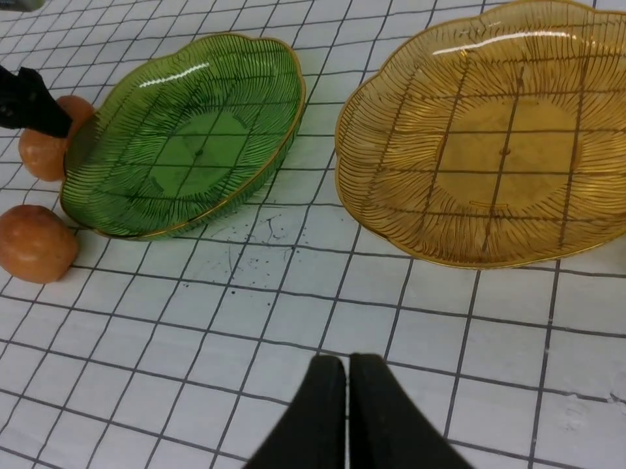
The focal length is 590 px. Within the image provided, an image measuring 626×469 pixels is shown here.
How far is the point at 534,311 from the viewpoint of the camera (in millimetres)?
362

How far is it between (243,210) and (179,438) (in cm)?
19.5

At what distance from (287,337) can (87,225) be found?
224mm

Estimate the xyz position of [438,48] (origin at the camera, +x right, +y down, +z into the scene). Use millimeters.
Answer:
(104, -154, 493)

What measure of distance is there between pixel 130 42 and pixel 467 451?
0.631 m

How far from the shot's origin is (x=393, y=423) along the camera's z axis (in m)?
0.087

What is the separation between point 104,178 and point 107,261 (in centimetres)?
10.0

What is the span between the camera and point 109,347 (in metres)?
0.478

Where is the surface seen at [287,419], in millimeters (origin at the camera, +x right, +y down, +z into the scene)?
(-4, 28, 89)

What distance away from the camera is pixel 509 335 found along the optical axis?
0.359 m

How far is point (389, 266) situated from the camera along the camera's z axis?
42.1cm

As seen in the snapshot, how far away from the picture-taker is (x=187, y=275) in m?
0.491

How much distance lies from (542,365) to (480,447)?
61mm

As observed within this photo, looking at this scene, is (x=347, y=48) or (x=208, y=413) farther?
(x=347, y=48)

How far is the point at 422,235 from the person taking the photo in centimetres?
42.0

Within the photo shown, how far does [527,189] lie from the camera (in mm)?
413

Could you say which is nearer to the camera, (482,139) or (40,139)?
(482,139)

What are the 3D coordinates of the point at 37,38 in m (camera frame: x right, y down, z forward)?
(-0.386, -0.276, 0.848)

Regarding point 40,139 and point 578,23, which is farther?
point 40,139

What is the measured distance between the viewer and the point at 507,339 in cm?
35.8

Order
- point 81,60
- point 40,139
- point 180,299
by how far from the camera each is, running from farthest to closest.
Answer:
point 81,60 > point 40,139 > point 180,299

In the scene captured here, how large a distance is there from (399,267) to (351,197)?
0.210 ft

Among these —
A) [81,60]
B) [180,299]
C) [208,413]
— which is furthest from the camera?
[81,60]
